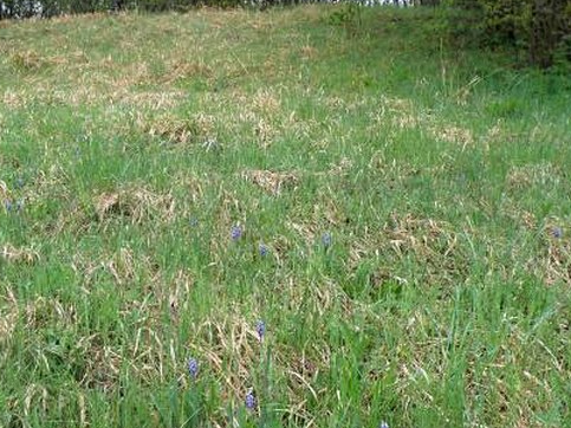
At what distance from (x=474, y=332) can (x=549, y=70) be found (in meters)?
7.29

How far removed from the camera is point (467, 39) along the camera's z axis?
10.8 m

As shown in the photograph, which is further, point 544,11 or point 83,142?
point 544,11

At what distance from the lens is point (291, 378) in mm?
1922

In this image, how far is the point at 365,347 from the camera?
6.81 feet

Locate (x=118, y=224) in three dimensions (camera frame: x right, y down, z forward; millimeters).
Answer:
(-942, 57, 3197)

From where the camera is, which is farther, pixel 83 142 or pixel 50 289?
pixel 83 142

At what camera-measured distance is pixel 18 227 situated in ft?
9.98

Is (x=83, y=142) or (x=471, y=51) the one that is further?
(x=471, y=51)

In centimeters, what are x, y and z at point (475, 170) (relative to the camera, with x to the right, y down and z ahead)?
(139, -31, 410)

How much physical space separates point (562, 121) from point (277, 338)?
15.7 ft

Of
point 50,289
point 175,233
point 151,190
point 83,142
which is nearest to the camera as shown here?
point 50,289

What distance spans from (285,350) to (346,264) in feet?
2.66

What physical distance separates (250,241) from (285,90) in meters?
4.88

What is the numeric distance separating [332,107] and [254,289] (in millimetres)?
4319

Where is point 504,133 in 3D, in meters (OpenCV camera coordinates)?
(2.04, -0.76, 5.25)

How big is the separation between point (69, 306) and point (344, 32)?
11507 mm

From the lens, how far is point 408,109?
621cm

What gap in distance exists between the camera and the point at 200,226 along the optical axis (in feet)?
10.1

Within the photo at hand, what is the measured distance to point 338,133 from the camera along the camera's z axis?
514 cm

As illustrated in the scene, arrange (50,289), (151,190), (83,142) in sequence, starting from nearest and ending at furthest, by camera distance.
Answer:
(50,289) < (151,190) < (83,142)

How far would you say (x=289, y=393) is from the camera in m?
1.84

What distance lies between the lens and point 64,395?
1.79 metres
